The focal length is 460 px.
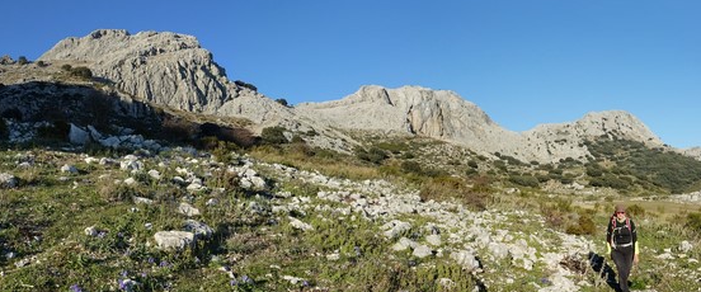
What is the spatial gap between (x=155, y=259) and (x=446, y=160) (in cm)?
4974

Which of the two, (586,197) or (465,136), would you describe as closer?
(586,197)

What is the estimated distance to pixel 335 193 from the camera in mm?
17552

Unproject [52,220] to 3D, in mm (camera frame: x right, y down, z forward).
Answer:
(-7006, 1754, 10484)

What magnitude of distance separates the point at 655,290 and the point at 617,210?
77.4 inches

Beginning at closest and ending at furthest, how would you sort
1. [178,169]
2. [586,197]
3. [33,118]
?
[178,169], [33,118], [586,197]

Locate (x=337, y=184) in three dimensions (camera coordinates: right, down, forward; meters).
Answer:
(-0.60, 1.71, 19.81)

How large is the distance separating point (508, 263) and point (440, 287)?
290cm

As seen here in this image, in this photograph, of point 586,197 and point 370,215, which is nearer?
point 370,215

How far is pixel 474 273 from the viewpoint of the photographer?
35.0 ft

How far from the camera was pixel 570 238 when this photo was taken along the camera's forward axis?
14.6m

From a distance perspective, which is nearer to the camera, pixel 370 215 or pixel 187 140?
pixel 370 215

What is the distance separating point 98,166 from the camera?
16472mm

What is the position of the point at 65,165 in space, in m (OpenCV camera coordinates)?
(-9.69, 0.68, 15.22)

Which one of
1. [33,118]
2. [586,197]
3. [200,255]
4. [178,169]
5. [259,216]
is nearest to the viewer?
[200,255]

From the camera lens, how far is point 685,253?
506 inches

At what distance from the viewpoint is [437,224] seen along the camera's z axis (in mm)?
14801

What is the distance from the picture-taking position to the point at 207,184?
15727 mm

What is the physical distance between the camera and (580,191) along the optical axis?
43.7m

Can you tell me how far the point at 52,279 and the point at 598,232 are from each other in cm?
1641

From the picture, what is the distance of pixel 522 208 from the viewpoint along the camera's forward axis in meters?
19.9

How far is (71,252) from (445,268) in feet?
25.6

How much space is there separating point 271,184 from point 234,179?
2.28 m
